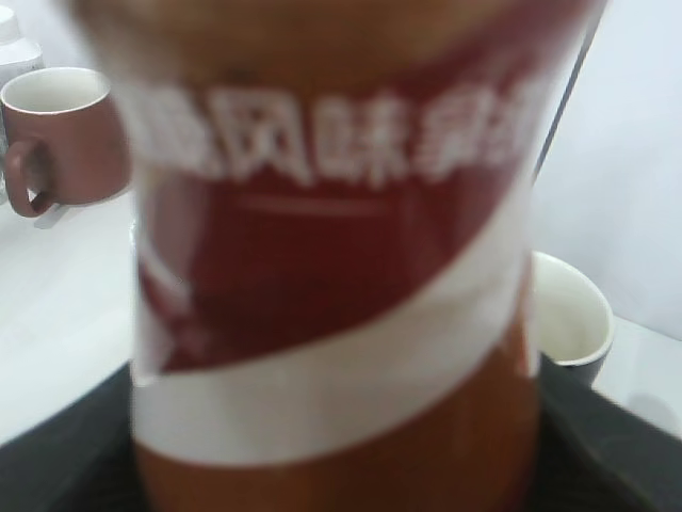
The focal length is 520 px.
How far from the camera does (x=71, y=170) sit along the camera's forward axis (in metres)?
0.392

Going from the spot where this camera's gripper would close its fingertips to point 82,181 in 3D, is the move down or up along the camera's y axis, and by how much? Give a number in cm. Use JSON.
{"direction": "up", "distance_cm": 6.7}

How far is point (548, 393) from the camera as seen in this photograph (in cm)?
8.2

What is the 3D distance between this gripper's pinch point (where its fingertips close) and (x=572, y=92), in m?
0.302

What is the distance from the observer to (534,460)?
76 mm

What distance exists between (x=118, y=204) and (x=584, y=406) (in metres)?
0.402

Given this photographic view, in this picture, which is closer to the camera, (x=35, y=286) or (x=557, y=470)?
(x=557, y=470)

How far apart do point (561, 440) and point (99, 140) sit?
39.6 cm

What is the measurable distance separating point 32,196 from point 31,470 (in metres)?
0.390

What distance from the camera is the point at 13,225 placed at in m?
0.392

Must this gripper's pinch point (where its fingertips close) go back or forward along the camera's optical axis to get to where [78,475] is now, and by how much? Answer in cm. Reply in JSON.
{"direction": "back", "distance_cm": 5.9}

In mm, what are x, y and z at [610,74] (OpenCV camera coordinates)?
(168, -102, 332)

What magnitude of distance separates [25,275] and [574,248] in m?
0.392

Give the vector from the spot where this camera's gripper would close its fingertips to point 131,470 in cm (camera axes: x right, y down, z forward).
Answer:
(-2.7, 0.6, -5.0)

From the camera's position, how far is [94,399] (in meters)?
0.081

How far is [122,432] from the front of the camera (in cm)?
7.2

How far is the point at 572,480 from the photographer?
0.211 feet

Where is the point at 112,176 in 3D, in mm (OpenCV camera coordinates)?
(-181, -47, 412)

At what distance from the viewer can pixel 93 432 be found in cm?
7.2

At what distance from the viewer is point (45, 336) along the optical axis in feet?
1.053

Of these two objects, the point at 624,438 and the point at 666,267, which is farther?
the point at 666,267

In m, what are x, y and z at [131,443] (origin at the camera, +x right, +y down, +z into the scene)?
(-0.029, 0.028, 0.072)

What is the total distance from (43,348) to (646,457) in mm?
333

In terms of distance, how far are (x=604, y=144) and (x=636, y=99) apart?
1.50 inches

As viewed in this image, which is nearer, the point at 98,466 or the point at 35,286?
the point at 98,466
